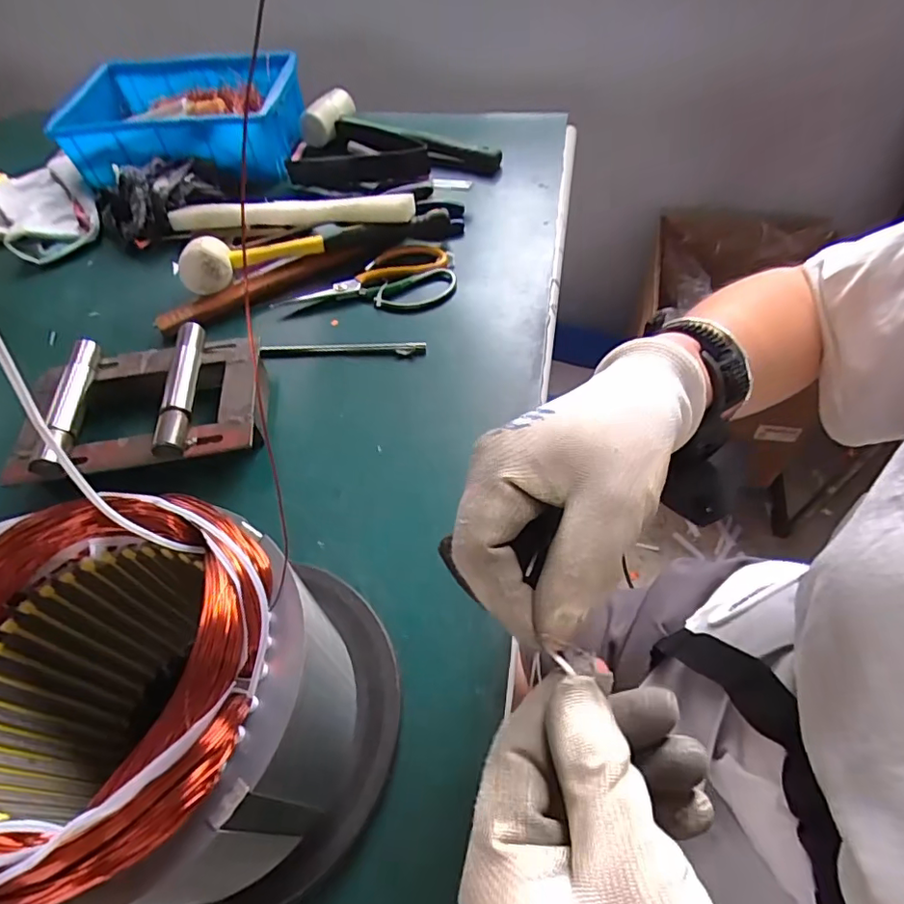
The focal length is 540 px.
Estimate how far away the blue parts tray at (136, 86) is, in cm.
74.3
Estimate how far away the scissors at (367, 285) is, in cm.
57.4
